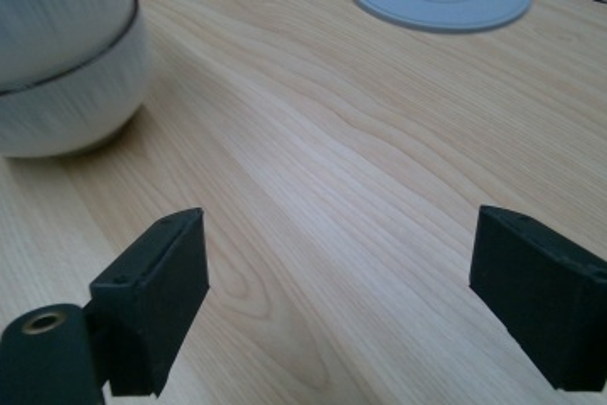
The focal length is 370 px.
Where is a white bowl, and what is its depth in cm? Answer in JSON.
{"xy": [41, 120], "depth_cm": 15.5}
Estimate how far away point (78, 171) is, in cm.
20.2
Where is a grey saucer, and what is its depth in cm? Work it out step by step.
Location: (454, 17)
Opposite edges: (380, 16), (518, 16)
Apparent size = 518 − 380 = 138 px
Real size ≈ 10.9 cm
Depth = focal length × real size ÷ apparent size = 370 × 10.9 ÷ 138 = 29.2 cm
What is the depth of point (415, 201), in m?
0.190
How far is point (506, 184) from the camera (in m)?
0.196
